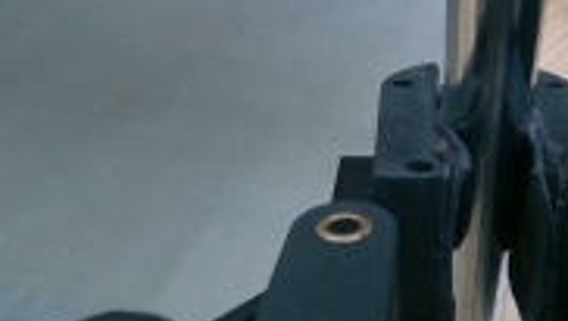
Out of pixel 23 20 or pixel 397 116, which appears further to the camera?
pixel 23 20

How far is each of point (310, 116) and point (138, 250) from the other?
0.082 m

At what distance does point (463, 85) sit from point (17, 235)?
0.211m

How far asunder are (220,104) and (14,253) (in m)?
0.093

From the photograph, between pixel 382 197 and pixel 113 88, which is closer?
pixel 382 197

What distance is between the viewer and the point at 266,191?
0.255 m

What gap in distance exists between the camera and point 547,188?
0.257 ft

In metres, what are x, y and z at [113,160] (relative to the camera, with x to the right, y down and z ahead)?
(-0.064, -0.001, 0.278)

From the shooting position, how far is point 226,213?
251 millimetres

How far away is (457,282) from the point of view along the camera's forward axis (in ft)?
0.320

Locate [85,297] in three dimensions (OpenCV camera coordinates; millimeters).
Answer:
(-62, 43, 236)

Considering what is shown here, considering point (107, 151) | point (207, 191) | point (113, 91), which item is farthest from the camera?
point (113, 91)

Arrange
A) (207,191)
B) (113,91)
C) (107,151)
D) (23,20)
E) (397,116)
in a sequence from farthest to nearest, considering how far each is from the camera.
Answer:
1. (23,20)
2. (113,91)
3. (107,151)
4. (207,191)
5. (397,116)

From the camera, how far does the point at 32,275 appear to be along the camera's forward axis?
0.807ft

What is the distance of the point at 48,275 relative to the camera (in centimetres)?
24.5

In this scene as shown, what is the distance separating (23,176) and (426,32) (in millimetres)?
177

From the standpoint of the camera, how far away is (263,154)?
0.268 meters

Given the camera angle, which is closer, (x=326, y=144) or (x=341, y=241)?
(x=341, y=241)

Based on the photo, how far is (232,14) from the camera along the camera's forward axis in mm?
337

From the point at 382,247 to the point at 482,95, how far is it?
2.6 cm

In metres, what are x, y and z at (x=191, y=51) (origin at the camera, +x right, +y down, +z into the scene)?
(-0.041, -0.051, 0.320)

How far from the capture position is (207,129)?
282 millimetres
